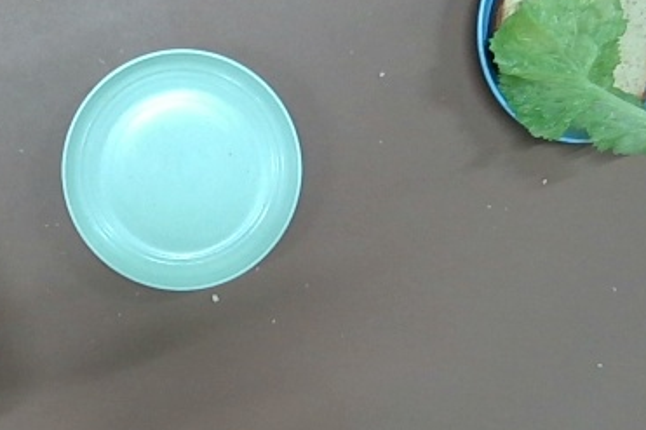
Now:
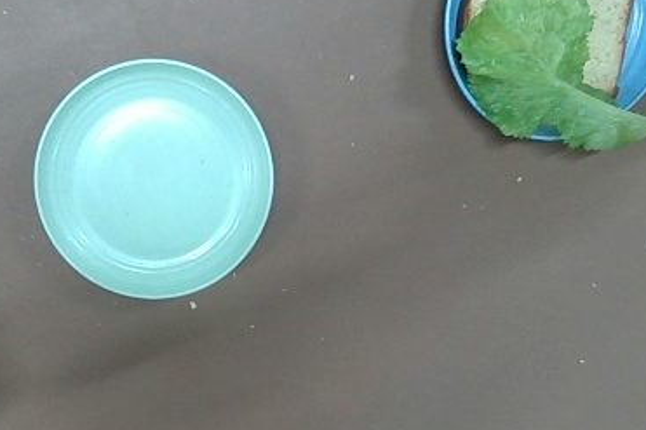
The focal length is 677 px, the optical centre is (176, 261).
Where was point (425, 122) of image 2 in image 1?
[453, 122]
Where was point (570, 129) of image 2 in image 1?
[599, 132]
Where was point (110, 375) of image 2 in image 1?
[129, 366]
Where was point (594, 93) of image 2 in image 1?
[625, 96]
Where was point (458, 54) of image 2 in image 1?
[491, 54]
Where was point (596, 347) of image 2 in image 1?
[614, 351]
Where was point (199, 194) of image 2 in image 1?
[225, 186]
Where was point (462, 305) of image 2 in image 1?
[483, 306]
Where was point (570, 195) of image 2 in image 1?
[594, 199]
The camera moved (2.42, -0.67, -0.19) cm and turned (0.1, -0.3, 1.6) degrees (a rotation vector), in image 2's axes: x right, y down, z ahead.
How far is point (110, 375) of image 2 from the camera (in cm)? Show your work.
Same point in image 1: (129, 366)
Lens distortion: small
Corrected for the turn = (129, 366) rotated by (-0.1, 0.3, -1.6) degrees = (136, 368)
Disparity in x = 136 - 110 = 26 px
Pixels from centre = 136 - 176 = -40 px
Depth = (focal length * move right - pixels from centre * move ahead) / disparity = (677 * 2.42 - (-40) * (-0.19)) / 26 = (1638.34 - 7.6) / 26 = 1630.74 / 26 = 62.7 cm
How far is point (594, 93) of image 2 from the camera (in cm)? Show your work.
Same point in image 1: (625, 96)
Lens distortion: small
Corrected for the turn = (625, 96) rotated by (-0.1, 0.3, -1.6) degrees = (625, 84)
Disparity in x = 625 - 594 = 31 px
Pixels from centre = 625 - 176 = 449 px
Depth = (focal length * move right - pixels from centre * move ahead) / disparity = (677 * 2.42 - 449 * (-0.19)) / 31 = (1638.34 - (-85.31)) / 31 = 1723.65 / 31 = 55.6 cm
